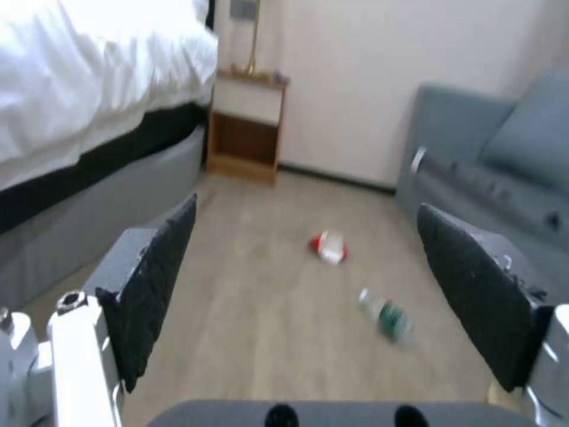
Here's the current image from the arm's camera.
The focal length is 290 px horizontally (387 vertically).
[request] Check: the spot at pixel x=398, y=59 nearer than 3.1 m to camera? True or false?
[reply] true
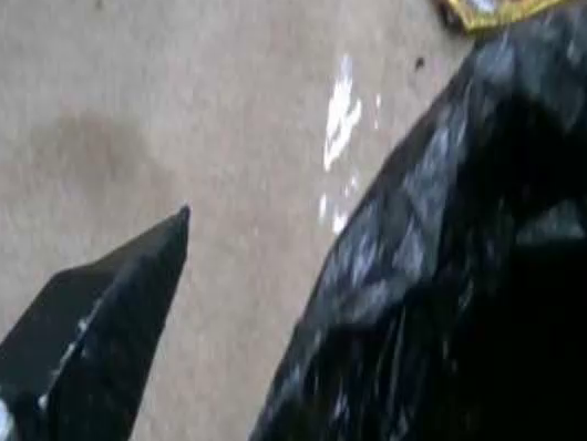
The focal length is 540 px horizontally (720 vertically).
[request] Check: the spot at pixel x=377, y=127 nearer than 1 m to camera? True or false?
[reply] true
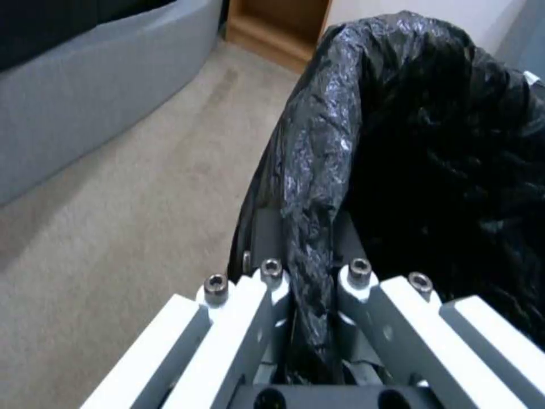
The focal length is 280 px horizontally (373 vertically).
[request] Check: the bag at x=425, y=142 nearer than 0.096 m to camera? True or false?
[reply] false
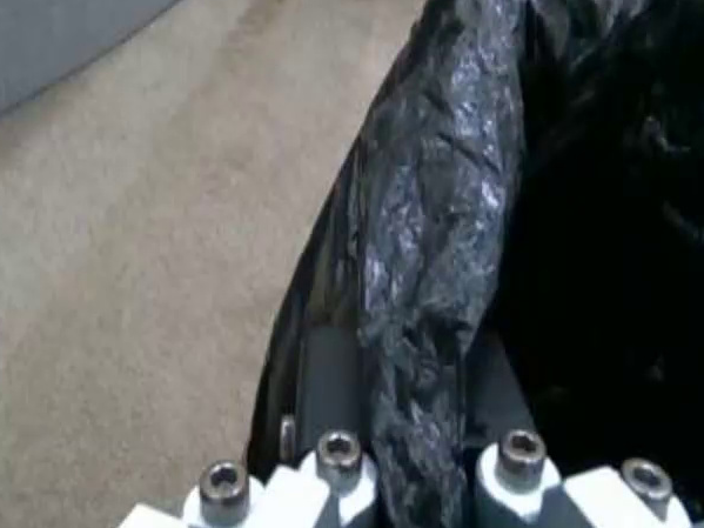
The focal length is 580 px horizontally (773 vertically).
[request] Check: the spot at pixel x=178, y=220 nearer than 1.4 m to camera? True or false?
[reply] true
